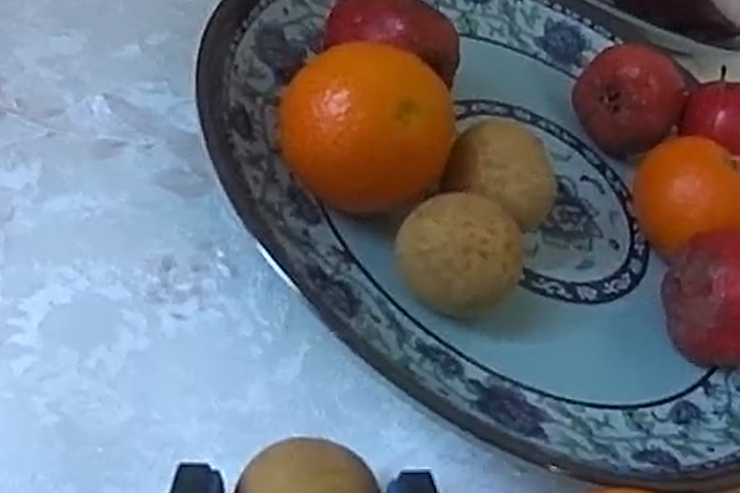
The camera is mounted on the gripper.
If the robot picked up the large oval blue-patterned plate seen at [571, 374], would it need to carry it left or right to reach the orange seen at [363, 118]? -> left
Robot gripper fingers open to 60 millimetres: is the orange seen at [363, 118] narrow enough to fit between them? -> yes
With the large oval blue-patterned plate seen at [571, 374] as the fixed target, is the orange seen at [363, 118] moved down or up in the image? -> down
